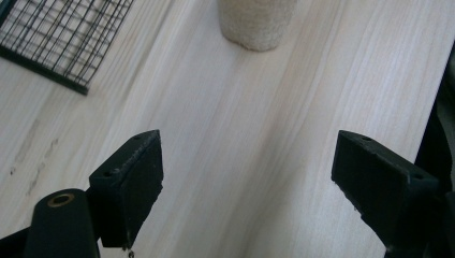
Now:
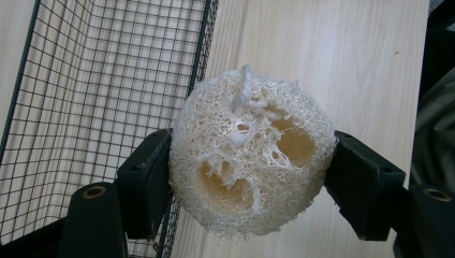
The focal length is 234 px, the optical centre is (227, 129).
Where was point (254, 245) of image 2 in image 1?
[199, 88]
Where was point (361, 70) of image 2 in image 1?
out of view
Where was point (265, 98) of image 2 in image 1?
out of view
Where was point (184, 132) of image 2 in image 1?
moved
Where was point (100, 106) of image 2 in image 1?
out of view
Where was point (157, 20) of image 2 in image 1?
out of view
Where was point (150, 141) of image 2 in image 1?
on the gripper
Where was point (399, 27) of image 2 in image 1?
out of view
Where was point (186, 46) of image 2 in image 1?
out of view
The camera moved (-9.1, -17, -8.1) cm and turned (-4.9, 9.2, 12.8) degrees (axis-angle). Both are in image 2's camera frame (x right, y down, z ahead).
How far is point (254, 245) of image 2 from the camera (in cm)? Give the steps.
Match in image 1: (199, 88)
Lens distortion: small
Without the rotation = (199, 88) rotated by (4.9, -9.2, -12.8) degrees = (148, 77)
Disparity in y = 77 - 245 = -168 px
Pixels from centre = 77 - 129 = -52 px
Depth = (focal length * move down - pixels from centre * move ahead) / disparity = (234 * (-17) - (-52) * (-8.1)) / (-168) = (-3978 - 421.2) / (-168) = -4399.2 / (-168) = 26.2 cm
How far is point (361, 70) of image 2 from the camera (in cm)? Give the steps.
Match in image 1: out of view, so can't triangulate
Estimated depth ≈ 27.3 cm
